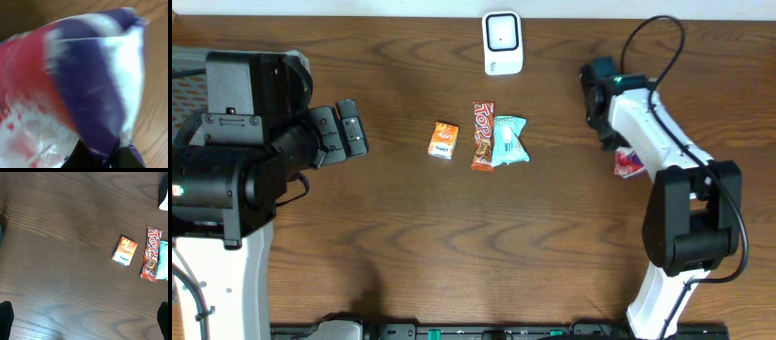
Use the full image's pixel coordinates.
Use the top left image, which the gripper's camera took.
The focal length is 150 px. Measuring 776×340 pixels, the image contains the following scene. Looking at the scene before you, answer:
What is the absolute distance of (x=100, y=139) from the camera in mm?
68

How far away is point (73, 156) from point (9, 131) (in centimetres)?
9.2

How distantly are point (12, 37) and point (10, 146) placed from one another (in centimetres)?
10.3

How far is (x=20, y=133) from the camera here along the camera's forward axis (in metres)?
0.129

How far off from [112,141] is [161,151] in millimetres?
306

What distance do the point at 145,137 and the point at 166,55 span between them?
181mm

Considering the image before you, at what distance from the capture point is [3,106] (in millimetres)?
127

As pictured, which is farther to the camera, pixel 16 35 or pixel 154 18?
pixel 154 18

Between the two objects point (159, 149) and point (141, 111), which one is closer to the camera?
point (141, 111)

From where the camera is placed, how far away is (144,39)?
0.271 m

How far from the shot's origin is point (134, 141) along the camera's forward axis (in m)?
0.258

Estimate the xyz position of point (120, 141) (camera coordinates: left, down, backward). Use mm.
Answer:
(-17, 26, -68)

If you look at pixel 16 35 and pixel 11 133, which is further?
pixel 16 35

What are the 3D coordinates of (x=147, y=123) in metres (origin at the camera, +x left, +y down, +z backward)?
(-0.120, 0.075, -0.276)

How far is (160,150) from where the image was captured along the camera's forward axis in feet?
0.991

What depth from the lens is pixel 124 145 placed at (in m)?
0.067

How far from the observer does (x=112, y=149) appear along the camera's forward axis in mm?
65
